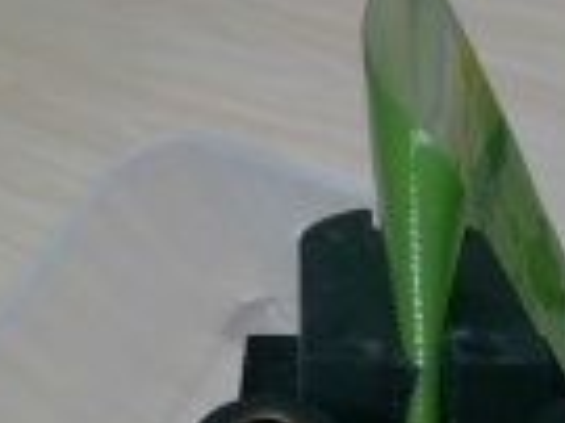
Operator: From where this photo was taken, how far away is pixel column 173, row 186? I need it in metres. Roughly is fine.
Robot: approx. 0.31 metres
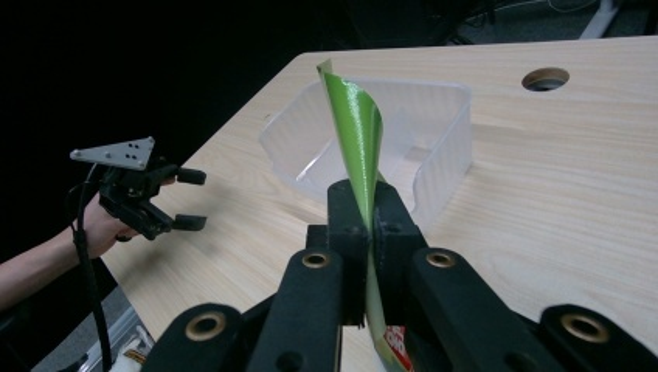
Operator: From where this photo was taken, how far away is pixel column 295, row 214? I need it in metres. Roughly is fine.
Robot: approx. 0.44 metres
